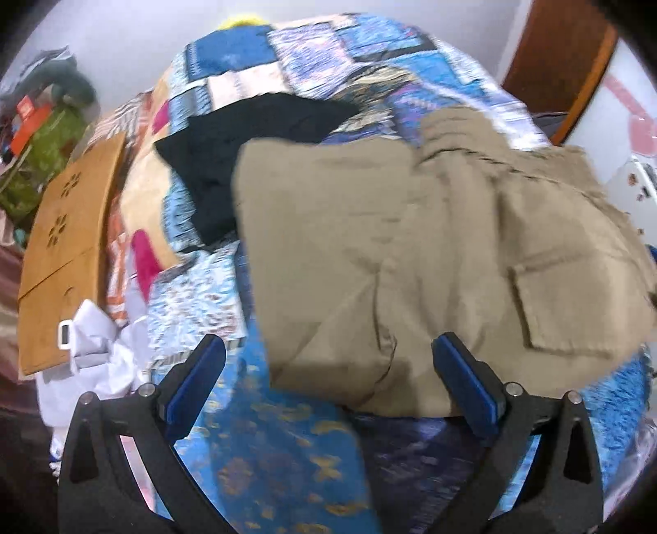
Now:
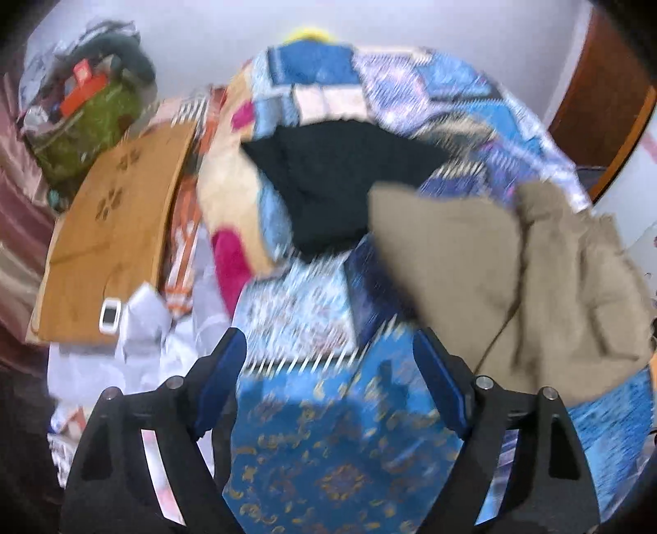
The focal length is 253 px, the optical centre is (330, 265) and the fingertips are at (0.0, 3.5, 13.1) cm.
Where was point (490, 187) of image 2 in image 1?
[397, 130]
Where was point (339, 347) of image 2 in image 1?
[229, 334]
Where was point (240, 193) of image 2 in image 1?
[151, 195]
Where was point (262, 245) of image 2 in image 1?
[166, 242]
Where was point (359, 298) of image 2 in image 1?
[244, 281]
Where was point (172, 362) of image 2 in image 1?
[118, 367]
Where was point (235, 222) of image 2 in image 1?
[144, 225]
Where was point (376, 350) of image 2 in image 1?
[255, 331]
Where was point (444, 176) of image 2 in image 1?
[348, 128]
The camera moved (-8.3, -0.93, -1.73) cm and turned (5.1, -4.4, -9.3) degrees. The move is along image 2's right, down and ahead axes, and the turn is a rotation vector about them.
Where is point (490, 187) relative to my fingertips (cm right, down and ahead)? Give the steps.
Match in image 1: (397, 130)
Lens distortion: too large to triangulate
Depth by eye ~ 25.6 cm
Right of the camera ~ 19.8 cm
Down from the camera ~ -9.6 cm
Offset = (right, down, depth) - fingertips = (19.8, -9.6, 25.6) - (0.0, 3.5, 13.1) = (19.8, -13.1, 12.5) cm
Is that point where the fingertips would close? no
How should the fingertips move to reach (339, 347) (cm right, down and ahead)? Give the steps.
Match in image 1: (229, 334)
Lens distortion: too large to triangulate
Depth by eye ~ 20.5 cm
Right of the camera ~ 0.8 cm
Down from the camera ~ 6.9 cm
Offset = (right, down, depth) - fingertips = (0.8, 6.9, 20.5) - (0.0, 3.5, 13.1) = (0.8, 3.4, 7.4) cm
Is that point where the fingertips would close? no
